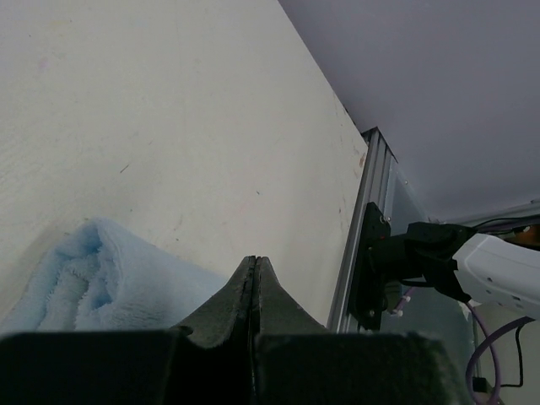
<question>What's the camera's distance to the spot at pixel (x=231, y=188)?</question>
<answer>Somewhere near 317 mm.</answer>
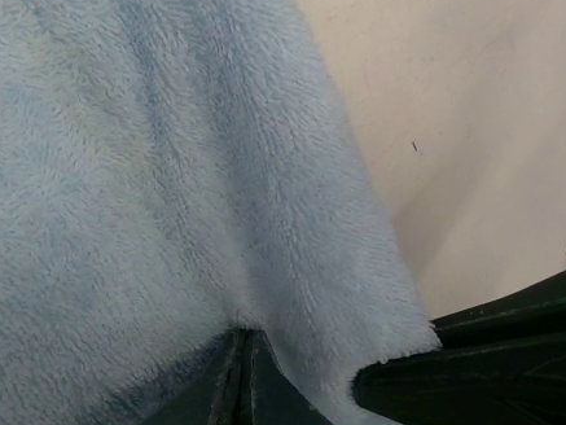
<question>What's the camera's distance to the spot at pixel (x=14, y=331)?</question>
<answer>Somewhere near 102 mm.</answer>
